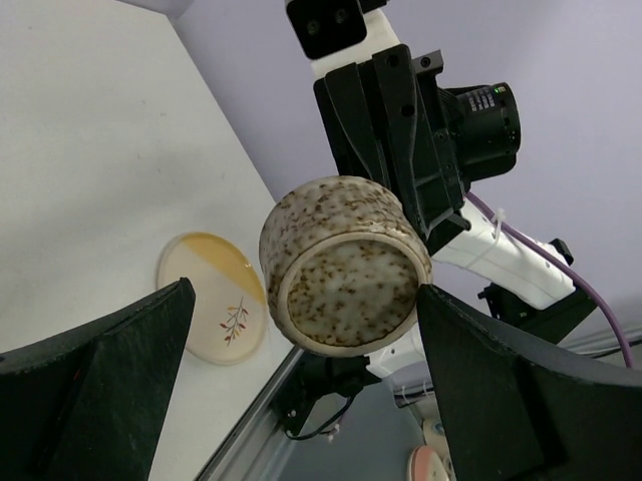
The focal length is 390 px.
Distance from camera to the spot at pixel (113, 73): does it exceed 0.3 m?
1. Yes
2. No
1.

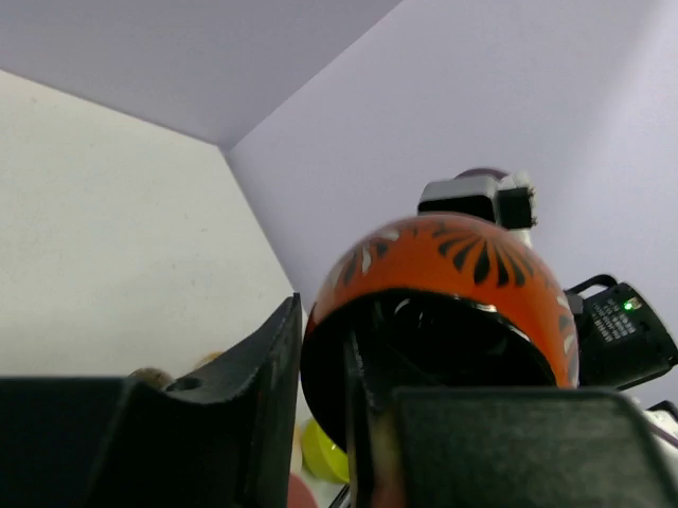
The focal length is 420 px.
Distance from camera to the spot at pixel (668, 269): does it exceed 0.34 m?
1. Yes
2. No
1.

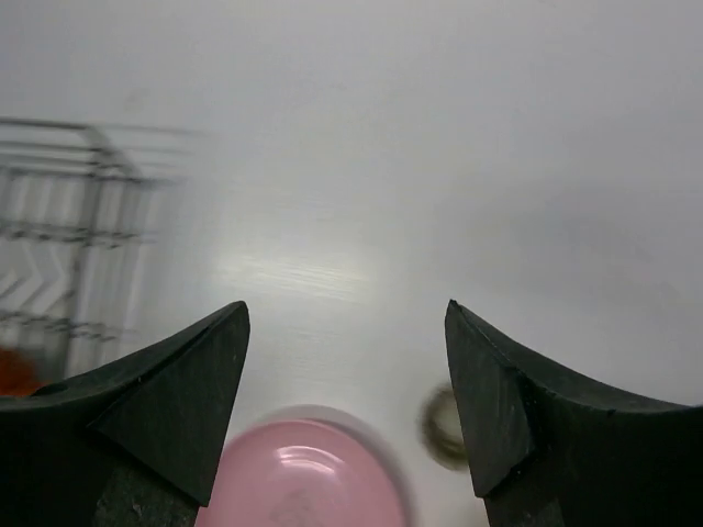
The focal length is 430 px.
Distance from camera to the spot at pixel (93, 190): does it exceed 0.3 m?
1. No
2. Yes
2.

